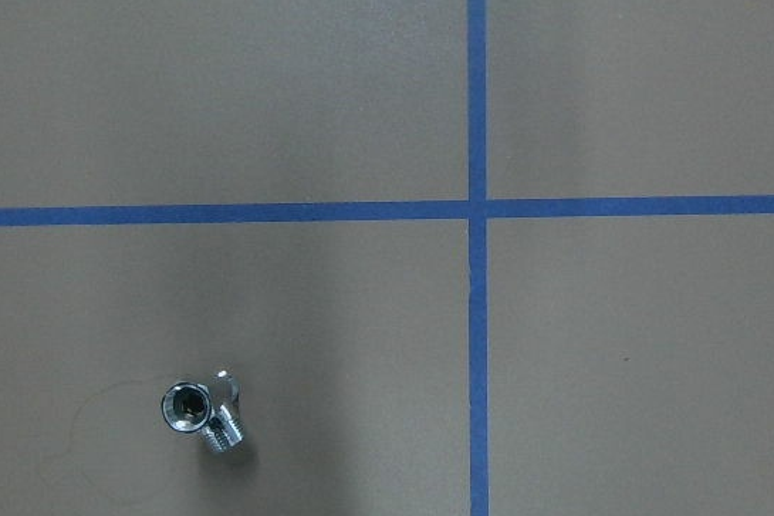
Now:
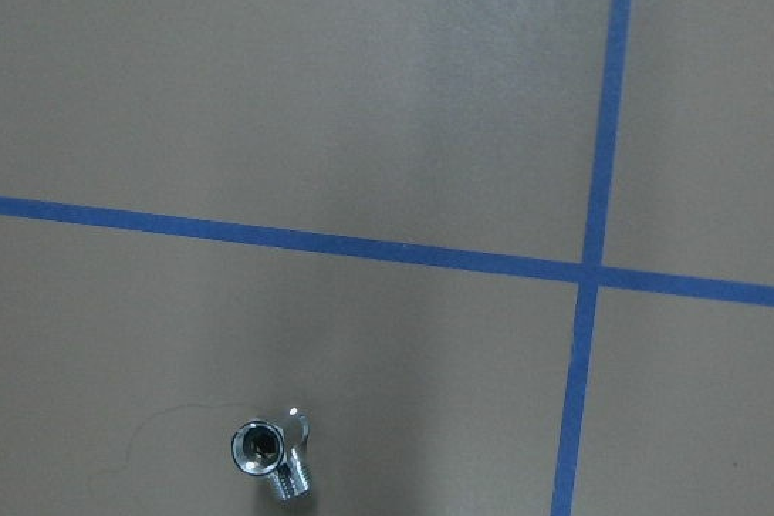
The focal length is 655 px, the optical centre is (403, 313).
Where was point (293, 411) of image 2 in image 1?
[221, 374]
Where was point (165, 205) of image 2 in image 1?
[69, 195]
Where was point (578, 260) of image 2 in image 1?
[465, 198]
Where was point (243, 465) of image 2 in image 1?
[174, 424]
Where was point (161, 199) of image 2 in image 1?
[64, 190]
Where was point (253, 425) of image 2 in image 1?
[179, 388]
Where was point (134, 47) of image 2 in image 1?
[13, 44]
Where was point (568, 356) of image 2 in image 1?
[467, 286]
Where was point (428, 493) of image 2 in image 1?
[358, 429]
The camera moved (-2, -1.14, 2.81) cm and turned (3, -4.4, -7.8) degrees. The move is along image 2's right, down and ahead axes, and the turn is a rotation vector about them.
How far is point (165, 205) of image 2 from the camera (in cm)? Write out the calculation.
In image 1: (69, 195)
Lens distortion: small
With the camera's turn undone = (69, 195) rotated by (-3, 4.4, 7.8) degrees = (148, 195)
Disparity in x = 148 - 165 = -17 px
Pixels from centre = 148 - 403 = -255 px
Depth = (focal length * move right - pixels from centre * move ahead) / disparity = (655 * (-2) - (-255) * 2.81) / (-17) = (-1310 - (-716.55)) / (-17) = -593.45 / (-17) = 34.9 cm
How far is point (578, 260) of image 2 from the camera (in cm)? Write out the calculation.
In image 1: (465, 198)
Lens distortion: small
With the camera's turn undone = (465, 198) rotated by (-3, 4.4, 7.8) degrees = (528, 245)
Disparity in x = 528 - 578 = -50 px
Pixels from centre = 528 - 403 = 125 px
Depth = (focal length * move right - pixels from centre * move ahead) / disparity = (655 * (-2) - 125 * 2.81) / (-50) = (-1310 - 351.25) / (-50) = -1661.25 / (-50) = 33.2 cm
